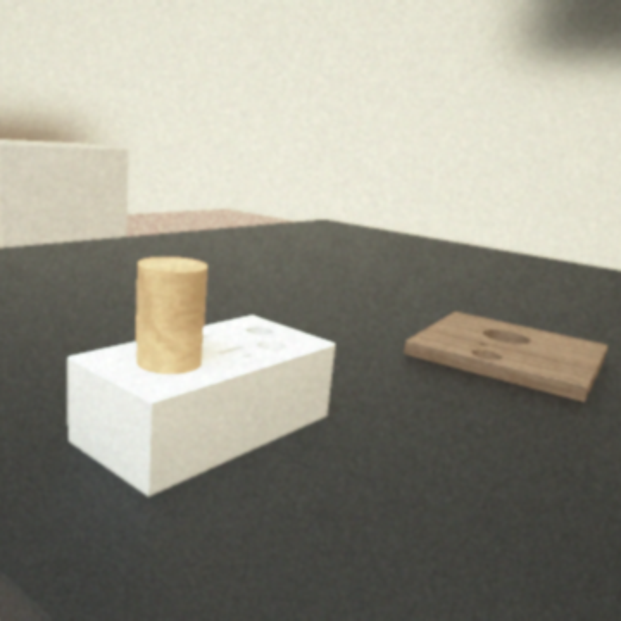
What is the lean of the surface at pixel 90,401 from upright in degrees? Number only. 0
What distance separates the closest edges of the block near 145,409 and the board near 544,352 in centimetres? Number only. 19.6
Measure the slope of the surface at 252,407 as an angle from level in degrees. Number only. 90
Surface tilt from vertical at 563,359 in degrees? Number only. 90
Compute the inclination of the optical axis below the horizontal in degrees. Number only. 15
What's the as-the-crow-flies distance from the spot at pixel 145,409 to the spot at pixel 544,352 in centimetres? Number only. 47.9
